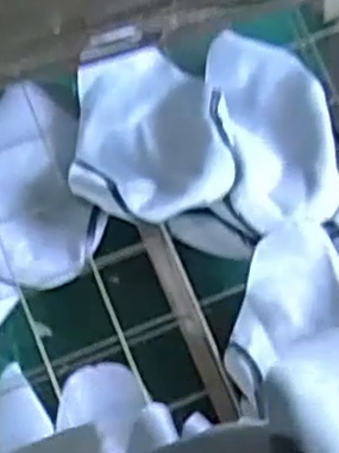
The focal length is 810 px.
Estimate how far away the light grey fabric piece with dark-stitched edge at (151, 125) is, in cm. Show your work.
Opposite edges: (151, 47), (151, 223)
True span: about 23.4 cm
Span in pixels = 223 - 47 = 176 px
Depth = focal length * true span / span in pixels = 810 * 23.4 / 176 = 107.7 cm
